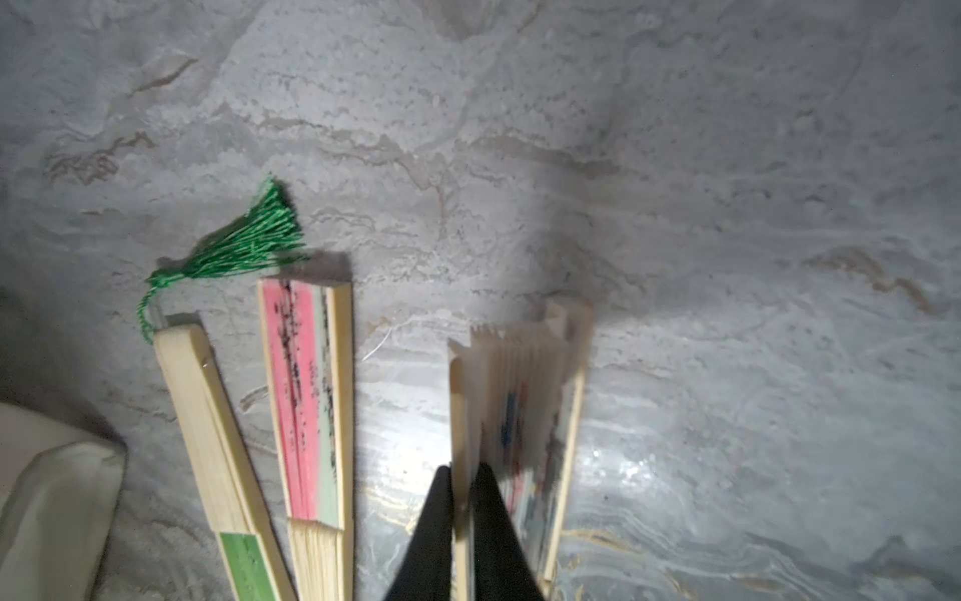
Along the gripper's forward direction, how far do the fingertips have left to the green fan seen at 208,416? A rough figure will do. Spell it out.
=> fifty-seven millimetres
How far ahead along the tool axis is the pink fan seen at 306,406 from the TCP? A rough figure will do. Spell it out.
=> forty-three millimetres
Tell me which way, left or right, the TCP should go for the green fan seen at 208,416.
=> left
